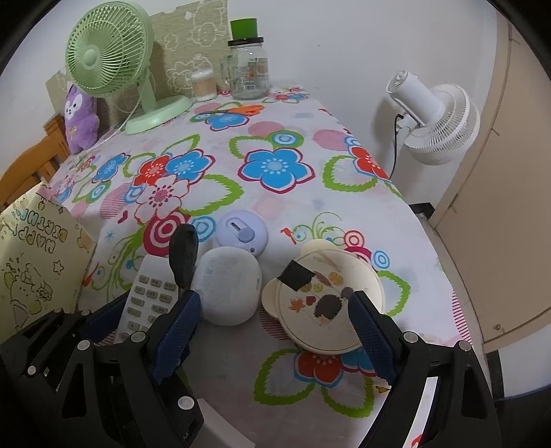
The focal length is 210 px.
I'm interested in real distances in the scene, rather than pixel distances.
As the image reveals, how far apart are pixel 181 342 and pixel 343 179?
20.1cm

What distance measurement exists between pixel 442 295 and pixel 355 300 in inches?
3.75

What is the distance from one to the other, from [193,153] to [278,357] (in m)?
0.256

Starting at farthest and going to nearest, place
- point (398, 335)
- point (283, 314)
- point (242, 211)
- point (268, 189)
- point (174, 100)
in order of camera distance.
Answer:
1. point (174, 100)
2. point (268, 189)
3. point (242, 211)
4. point (283, 314)
5. point (398, 335)

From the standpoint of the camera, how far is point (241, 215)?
6.79 inches

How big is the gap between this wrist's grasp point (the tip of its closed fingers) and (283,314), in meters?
0.013

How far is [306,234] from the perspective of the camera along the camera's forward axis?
168 mm

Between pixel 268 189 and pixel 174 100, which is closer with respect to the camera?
pixel 268 189

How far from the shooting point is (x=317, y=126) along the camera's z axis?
28.2cm

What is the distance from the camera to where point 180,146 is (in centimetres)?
27.1

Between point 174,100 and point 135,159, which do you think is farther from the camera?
point 174,100

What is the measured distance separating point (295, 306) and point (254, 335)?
0.033 meters

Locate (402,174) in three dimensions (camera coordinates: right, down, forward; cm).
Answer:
(58.3, -27.8, 80.9)

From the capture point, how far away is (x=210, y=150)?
254 millimetres

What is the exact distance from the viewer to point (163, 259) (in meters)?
0.140

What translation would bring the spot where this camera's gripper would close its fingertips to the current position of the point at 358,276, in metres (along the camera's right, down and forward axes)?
(0.057, -0.009, 0.006)

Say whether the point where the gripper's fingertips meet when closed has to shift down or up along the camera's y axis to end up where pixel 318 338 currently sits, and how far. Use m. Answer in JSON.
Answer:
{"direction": "down", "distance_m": 0.024}

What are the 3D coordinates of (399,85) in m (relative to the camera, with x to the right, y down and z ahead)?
(0.316, -0.377, 0.362)

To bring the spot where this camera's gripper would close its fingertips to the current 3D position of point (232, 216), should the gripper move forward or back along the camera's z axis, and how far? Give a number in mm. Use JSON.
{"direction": "forward", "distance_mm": 41}

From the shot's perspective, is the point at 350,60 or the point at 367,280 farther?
the point at 350,60

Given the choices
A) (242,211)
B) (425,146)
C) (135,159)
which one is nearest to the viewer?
(242,211)

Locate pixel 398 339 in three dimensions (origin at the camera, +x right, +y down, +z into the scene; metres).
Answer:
(0.051, 0.042, 0.068)

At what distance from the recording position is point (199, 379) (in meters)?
0.107

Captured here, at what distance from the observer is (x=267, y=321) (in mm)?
130

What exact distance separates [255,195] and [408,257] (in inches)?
5.83

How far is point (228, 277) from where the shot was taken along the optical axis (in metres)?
0.128

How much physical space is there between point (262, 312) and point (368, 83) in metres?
0.685
